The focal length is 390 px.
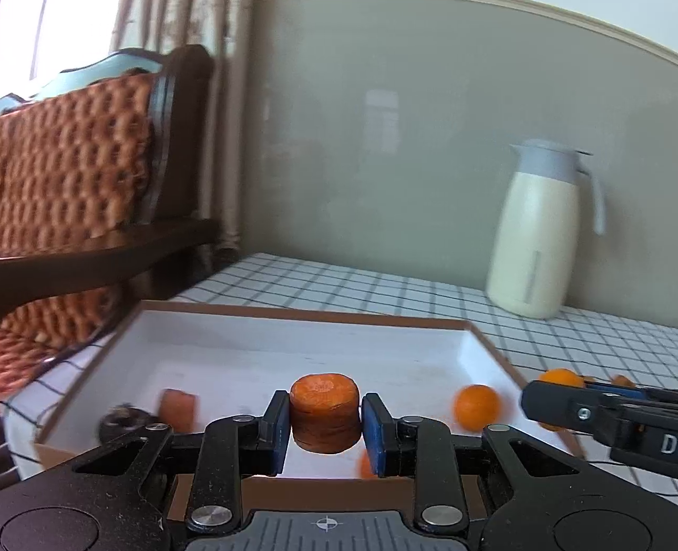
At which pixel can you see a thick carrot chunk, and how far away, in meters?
(325, 412), 0.130 meters

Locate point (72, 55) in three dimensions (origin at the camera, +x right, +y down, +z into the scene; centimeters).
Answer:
(-83.4, -72.8, 89.2)

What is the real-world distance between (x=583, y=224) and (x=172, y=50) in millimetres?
818

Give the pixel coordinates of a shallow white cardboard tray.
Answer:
(233, 355)

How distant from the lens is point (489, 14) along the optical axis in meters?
0.58

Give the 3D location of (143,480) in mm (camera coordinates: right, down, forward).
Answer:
(-39, 40, 63)

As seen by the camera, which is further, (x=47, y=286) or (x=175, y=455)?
(x=47, y=286)

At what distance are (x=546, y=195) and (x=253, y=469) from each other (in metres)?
0.57

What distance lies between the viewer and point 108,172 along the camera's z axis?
0.59m

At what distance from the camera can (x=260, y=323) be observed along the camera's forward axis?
0.37 meters

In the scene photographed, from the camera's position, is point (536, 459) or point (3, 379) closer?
point (536, 459)

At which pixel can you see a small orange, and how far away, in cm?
(476, 407), 27.6 cm

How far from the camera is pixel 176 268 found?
2.110ft

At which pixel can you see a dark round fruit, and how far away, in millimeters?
(120,420), 207 millimeters

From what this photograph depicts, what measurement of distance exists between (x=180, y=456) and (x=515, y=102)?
0.73 meters

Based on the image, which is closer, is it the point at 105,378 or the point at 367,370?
the point at 105,378

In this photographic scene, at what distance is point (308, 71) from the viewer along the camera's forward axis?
0.68 m

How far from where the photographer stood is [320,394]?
13.6cm

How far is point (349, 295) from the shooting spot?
577mm

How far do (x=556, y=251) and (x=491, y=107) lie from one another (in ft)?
0.94

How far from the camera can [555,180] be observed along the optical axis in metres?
0.51
